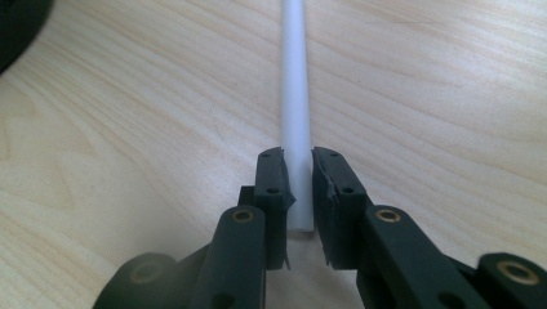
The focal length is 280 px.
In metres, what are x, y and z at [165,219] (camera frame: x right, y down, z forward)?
(-0.043, 0.026, 0.112)

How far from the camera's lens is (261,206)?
73 mm

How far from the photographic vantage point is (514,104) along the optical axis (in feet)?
0.428

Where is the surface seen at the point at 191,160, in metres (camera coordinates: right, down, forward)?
(-0.036, 0.003, 0.123)

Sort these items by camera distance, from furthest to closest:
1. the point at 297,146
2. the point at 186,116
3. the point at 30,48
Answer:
the point at 30,48 > the point at 186,116 > the point at 297,146

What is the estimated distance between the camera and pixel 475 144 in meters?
0.122

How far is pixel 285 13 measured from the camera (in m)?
0.154

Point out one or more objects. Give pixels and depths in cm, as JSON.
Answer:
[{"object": "white rod", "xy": [297, 90], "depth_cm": 12.4}]

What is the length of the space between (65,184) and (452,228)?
160 millimetres

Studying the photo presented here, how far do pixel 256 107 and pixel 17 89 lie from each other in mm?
123

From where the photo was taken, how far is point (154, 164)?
0.402 ft

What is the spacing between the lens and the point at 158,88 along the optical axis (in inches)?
5.50

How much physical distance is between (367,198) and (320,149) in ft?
0.091

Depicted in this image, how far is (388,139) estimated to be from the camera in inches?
4.90

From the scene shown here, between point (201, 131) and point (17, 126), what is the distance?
0.089 m

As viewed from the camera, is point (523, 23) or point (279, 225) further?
point (523, 23)

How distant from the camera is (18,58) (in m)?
0.151

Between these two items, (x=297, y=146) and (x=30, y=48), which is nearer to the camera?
(x=297, y=146)
